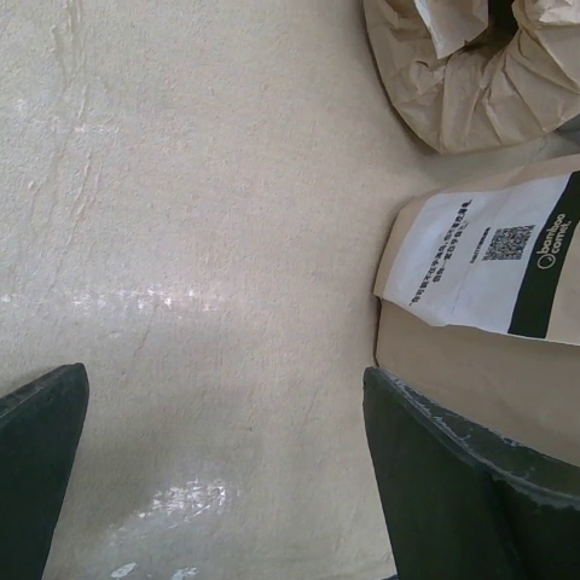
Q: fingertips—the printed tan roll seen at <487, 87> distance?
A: 15.2 cm
